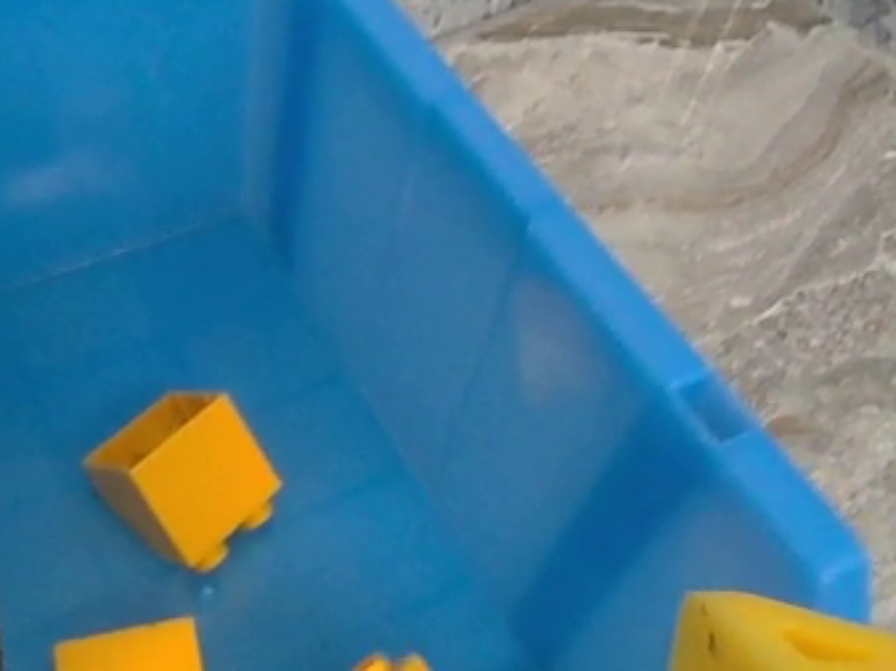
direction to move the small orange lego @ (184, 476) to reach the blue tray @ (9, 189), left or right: left
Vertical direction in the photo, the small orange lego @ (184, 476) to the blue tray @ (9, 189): up.
